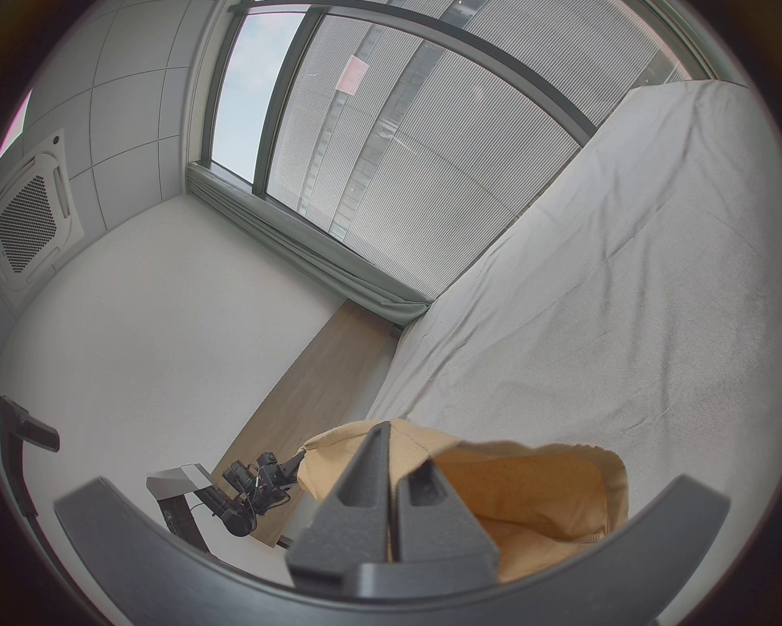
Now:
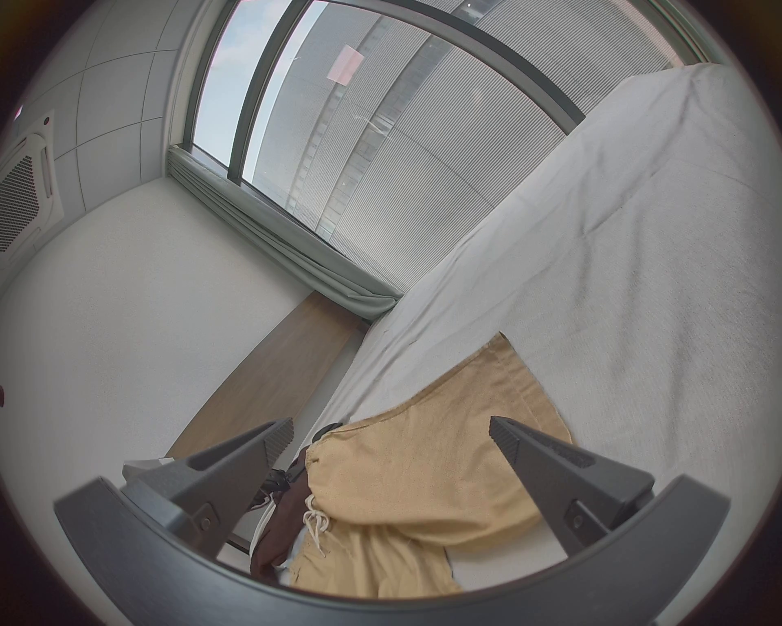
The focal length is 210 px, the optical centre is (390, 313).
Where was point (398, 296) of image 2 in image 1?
[429, 301]
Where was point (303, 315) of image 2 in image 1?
[339, 323]
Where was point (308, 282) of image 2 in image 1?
[341, 292]
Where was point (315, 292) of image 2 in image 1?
[349, 301]
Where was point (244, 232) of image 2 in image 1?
[275, 246]
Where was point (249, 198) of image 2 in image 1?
[277, 213]
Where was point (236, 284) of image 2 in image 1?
[272, 297]
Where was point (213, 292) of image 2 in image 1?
[250, 306]
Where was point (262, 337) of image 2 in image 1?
[303, 346]
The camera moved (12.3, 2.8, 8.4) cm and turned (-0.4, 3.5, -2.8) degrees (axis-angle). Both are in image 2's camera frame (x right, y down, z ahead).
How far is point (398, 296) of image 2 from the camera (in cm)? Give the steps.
Match in image 1: (429, 301)
Lens distortion: small
Without the rotation = (429, 301) rotated by (0.4, -3.5, 2.8) degrees = (416, 301)
Disparity in x = 416 − 398 = 18 px
Pixels from centre = 416 − 390 = 26 px
Depth = (focal length × move right − pixels from centre × move ahead) ÷ disparity = (210 × 12.3 − 26 × 8.4) ÷ 18 = (2583 − 218.4) ÷ 18 = 2364.6 ÷ 18 = 131.4 cm
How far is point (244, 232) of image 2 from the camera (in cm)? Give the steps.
Match in image 1: (275, 246)
Lens distortion: too large to triangulate
Depth ≈ 125.9 cm
